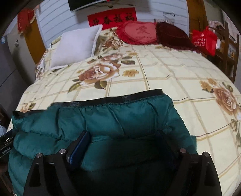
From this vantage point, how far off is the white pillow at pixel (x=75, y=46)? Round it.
51 centimeters.

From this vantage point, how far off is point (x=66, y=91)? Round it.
30 centimeters.

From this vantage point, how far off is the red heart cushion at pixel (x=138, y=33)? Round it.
64 centimeters.

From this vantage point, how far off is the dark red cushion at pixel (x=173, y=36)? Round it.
61 centimeters.

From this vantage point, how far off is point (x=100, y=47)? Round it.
66 centimeters.

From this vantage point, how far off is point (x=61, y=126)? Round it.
12 centimeters.

